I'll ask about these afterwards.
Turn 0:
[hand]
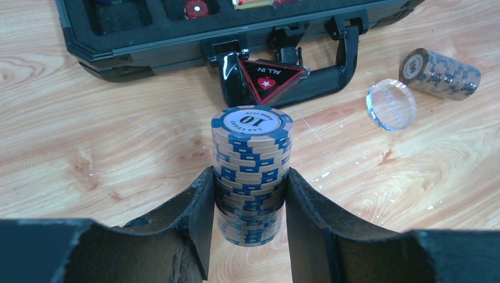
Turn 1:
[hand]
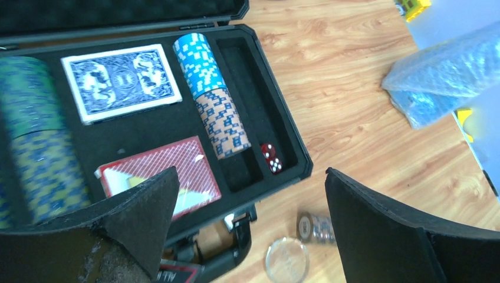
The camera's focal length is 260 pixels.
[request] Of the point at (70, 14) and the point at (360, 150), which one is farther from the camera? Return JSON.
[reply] {"result": "point at (360, 150)"}
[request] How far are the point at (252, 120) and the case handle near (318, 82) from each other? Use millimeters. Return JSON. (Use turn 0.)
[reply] {"result_mm": 140}
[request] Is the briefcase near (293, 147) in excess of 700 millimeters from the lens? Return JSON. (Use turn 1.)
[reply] {"result": false}
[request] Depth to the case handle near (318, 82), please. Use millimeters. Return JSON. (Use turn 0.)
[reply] {"result_mm": 238}
